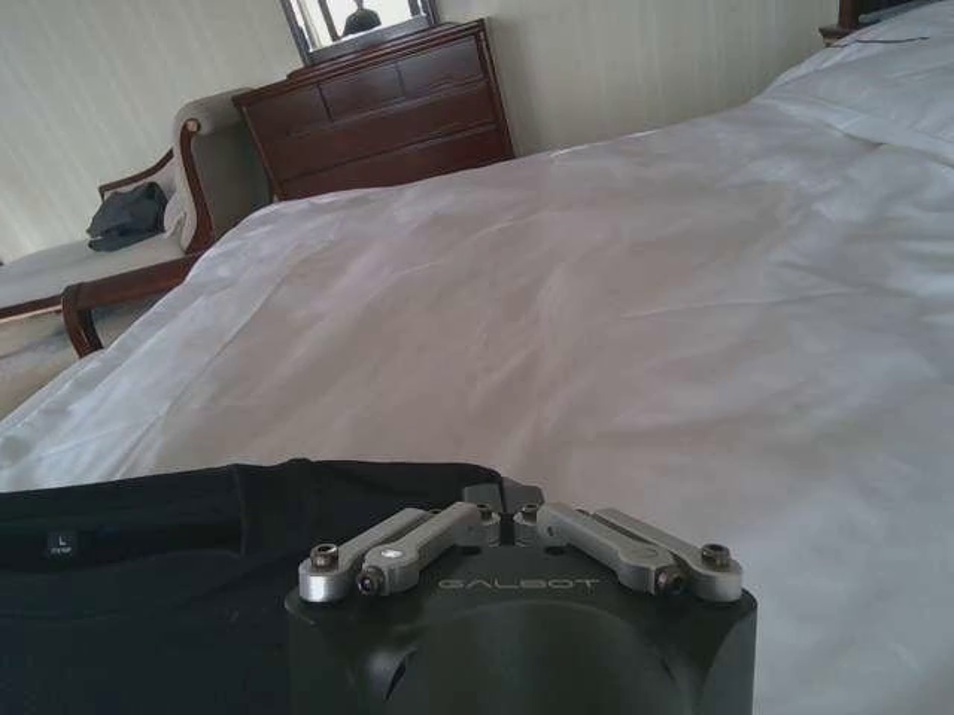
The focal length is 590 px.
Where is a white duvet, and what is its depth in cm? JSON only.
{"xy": [683, 326], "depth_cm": 47.8}
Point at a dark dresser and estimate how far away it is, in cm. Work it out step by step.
Position in the image: (406, 110)
Opposite edges: (256, 142), (497, 87)
Apparent size = sqrt((497 - 256)^2 + (142 - 87)^2) = 247 px
Real size: about 113.1 cm
Depth = focal length * real size / apparent size = 590 * 113.1 / 247 = 270.2 cm
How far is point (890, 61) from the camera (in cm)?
87.4
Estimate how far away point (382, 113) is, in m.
2.58
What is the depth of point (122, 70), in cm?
302.2
